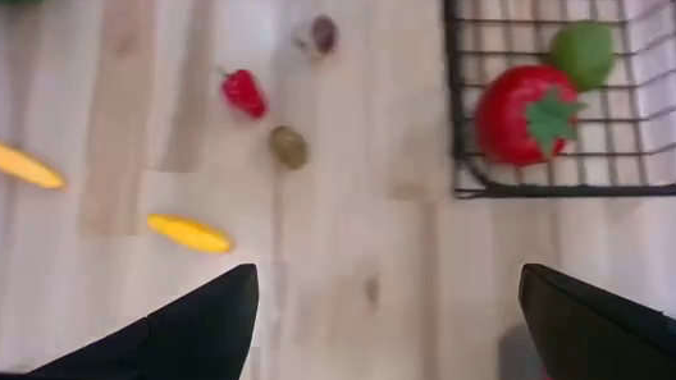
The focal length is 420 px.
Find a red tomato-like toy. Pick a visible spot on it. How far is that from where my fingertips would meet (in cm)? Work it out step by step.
Where the fingertips would meet: at (401, 287), depth ≈ 10.9 cm
Red tomato-like toy: at (529, 108), depth ≈ 26.2 cm
Forward = object depth - fingertip depth = 26.2 - 10.9 = 15.3 cm
Right of the fingertips ≈ 9.6 cm
Down from the fingertips ≈ -8.6 cm
Distance = sqrt(forward^2 + right^2 + down^2) = sqrt(15.3^2 + 9.6^2 + (-8.6)^2) = 20.0 cm
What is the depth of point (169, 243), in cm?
29.9
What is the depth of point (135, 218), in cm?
30.1
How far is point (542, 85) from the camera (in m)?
0.263
